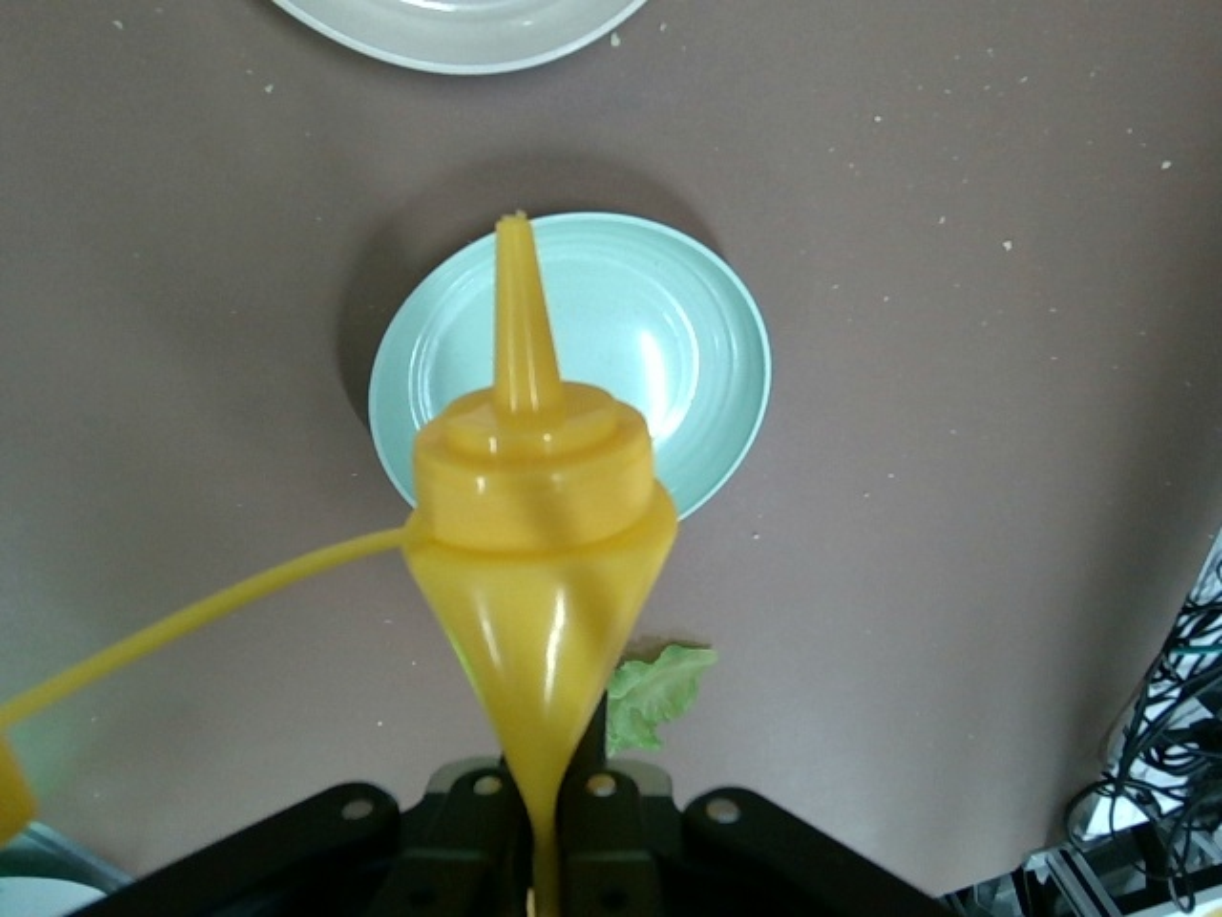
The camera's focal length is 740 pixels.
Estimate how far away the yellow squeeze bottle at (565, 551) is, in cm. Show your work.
Actual span ~ 3.9 cm
Opposite edges: (428, 603), (675, 511)
Span in pixels = sqrt((675 - 428)**2 + (603 - 511)**2) = 264 px
Distance = focal length * actual span / span in pixels = 740 * 3.9 / 264 = 10.9 cm
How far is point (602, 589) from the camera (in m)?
0.105
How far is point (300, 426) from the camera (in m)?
0.366
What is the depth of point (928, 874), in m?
0.958
